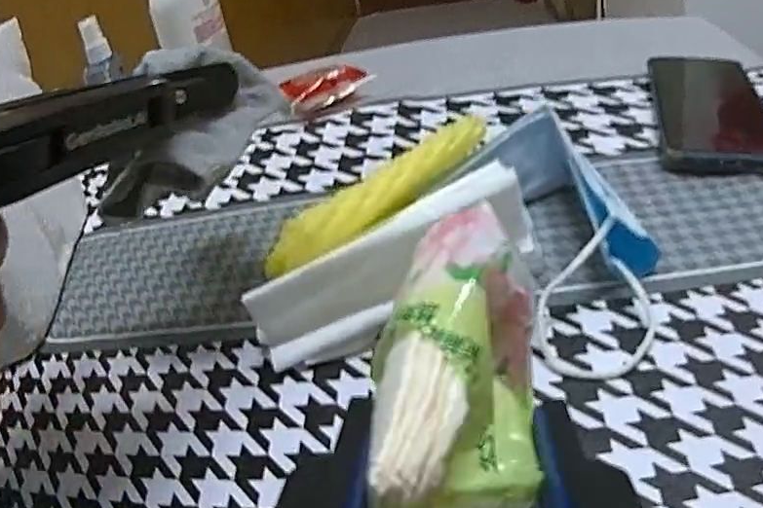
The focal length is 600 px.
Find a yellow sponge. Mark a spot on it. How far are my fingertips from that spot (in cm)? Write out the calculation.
Where the fingertips would meet: pixel (461, 426), depth ≈ 12.9 cm
Yellow sponge: pixel (378, 193), depth ≈ 24.7 cm
Forward = object depth - fingertip depth = 24.7 - 12.9 = 11.8 cm
Right of the fingertips ≈ -3.4 cm
Down from the fingertips ≈ -6.5 cm
Total distance = √(forward² + right² + down²) = √(11.8² + (-3.4)² + (-6.5)²) = 13.9 cm
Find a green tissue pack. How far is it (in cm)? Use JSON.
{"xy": [455, 378], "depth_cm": 10.1}
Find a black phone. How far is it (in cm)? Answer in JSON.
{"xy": [718, 114], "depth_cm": 34.8}
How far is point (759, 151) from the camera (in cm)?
30.7
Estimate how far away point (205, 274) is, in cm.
30.6
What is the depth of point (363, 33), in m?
3.418
